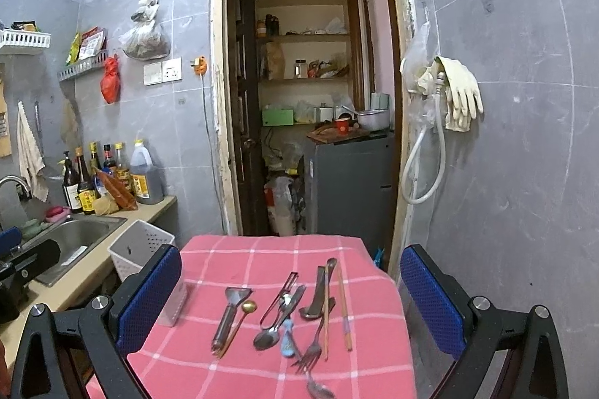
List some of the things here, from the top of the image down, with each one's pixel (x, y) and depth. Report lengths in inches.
- red plastic bag: [110, 83], 32.0 in
- white rubber glove: [466, 100], 23.6 in
- white rubber glove: [455, 120], 26.3 in
- sauce bottle: [122, 165], 37.8 in
- sauce bottle: [71, 178], 31.1 in
- gray refrigerator: [348, 185], 52.6 in
- sauce bottle: [86, 193], 30.9 in
- stainless steel sink: [76, 236], 29.7 in
- white plastic basket: [133, 248], 15.7 in
- peeler: [235, 296], 18.2 in
- gold spoon: [249, 306], 17.0 in
- metal spoon: [266, 339], 14.0 in
- metal fork: [312, 354], 12.4 in

